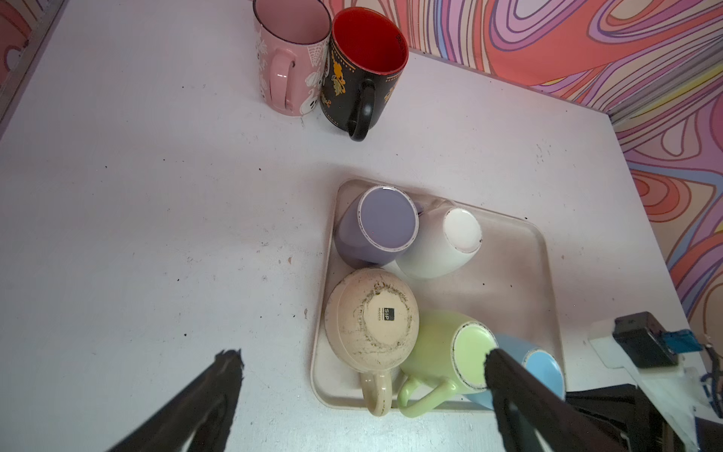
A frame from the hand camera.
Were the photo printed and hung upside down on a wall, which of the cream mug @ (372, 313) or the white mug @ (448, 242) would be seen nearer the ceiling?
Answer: the cream mug
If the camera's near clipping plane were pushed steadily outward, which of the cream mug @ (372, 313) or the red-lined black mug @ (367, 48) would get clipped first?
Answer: the cream mug
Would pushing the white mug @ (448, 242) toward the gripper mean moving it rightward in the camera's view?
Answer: no
